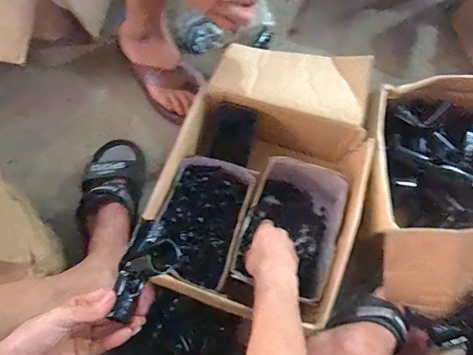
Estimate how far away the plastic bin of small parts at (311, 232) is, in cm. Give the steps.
Edge pixels: (290, 157), (249, 284)
Physical span ≈ 22.6 cm
Span in pixels = √((290 - 249)² + (284 - 157)²) = 133 px
Focal length ≈ 390 px
Depth = focal length · physical span / span in pixels = 390 · 22.6 / 133 = 66.3 cm
